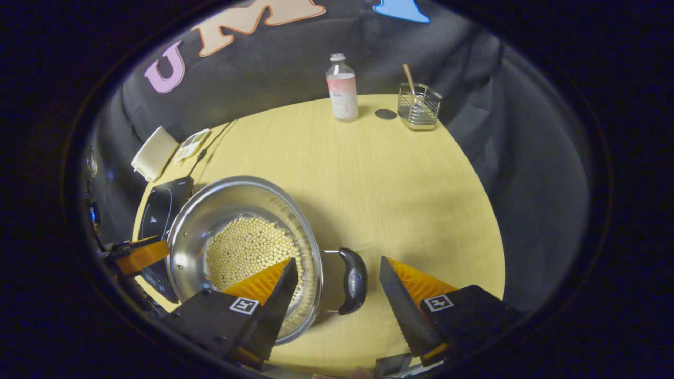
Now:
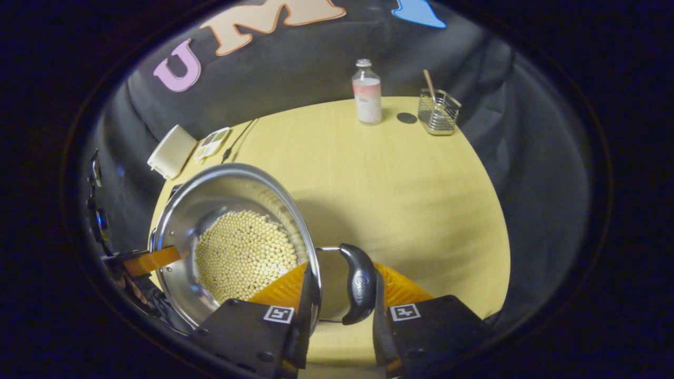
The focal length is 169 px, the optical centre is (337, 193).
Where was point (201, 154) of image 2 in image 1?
[180, 156]
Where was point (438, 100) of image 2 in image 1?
[418, 94]
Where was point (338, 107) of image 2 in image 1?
[315, 106]
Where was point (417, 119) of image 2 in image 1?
[396, 115]
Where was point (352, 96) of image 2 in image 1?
[327, 92]
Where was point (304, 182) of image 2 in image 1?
[274, 182]
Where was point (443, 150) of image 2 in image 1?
[425, 146]
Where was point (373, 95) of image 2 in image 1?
[347, 89]
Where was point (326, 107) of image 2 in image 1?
[303, 107]
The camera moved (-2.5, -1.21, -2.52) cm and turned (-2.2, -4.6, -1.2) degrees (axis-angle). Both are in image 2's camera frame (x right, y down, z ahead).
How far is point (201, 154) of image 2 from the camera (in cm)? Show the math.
Match in image 1: (180, 156)
Lens distortion: too large to triangulate
Estimated depth ≈ 44.9 cm
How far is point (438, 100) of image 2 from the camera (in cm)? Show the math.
Match in image 1: (418, 94)
Lens distortion: too large to triangulate
Estimated depth ≈ 29.8 cm
